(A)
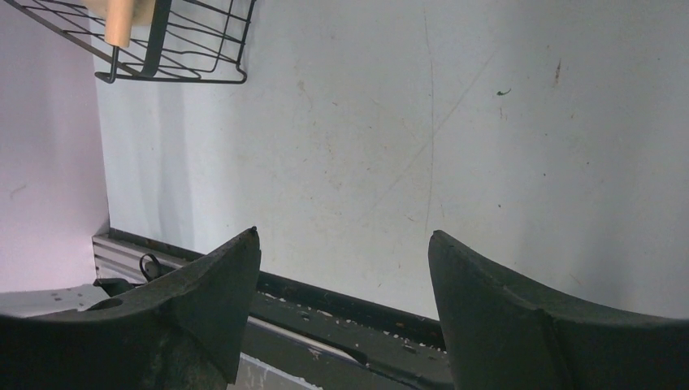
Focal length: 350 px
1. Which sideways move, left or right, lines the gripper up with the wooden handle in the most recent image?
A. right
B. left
B
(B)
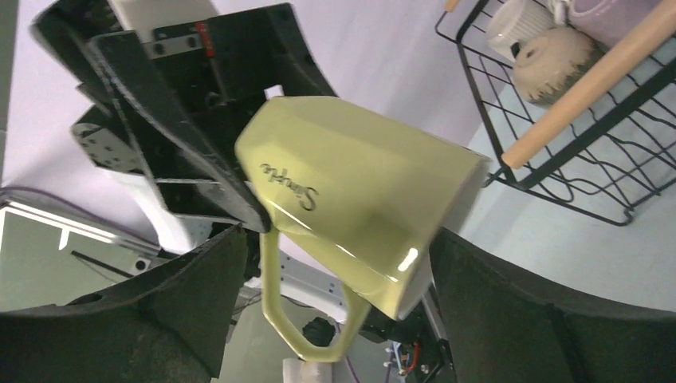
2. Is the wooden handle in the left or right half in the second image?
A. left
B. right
B
